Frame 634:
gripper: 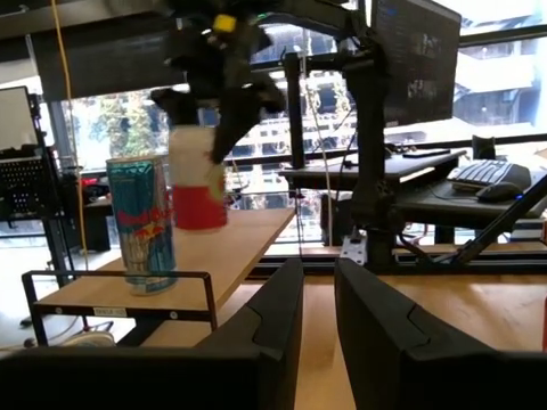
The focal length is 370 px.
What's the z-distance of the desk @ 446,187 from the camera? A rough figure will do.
43 in
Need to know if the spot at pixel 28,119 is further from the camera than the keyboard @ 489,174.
yes
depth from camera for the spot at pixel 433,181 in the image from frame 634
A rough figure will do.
47 in
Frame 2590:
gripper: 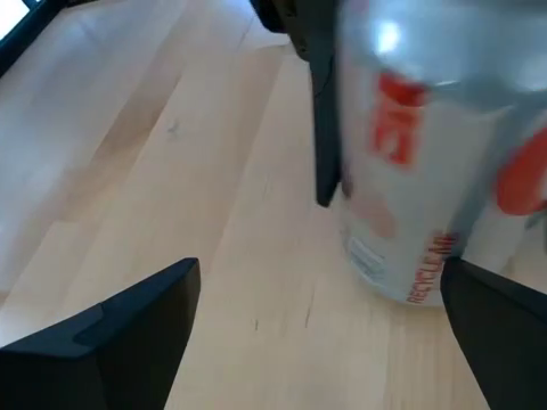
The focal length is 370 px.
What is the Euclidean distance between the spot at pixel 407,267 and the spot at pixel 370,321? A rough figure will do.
2 in
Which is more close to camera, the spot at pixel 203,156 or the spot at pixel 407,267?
the spot at pixel 407,267
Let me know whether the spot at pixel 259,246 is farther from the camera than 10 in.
no
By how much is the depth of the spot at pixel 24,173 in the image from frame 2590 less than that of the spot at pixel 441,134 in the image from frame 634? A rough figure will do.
112 in
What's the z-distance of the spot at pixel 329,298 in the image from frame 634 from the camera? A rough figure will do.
25 in
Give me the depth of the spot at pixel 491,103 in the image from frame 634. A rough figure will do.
120 in
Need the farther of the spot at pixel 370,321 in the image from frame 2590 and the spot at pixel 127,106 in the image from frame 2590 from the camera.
the spot at pixel 127,106 in the image from frame 2590
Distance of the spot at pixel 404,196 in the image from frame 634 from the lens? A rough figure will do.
41 in
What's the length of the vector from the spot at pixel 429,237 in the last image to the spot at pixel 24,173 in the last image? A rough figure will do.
13 in
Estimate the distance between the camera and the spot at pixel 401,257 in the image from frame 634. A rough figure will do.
29 in
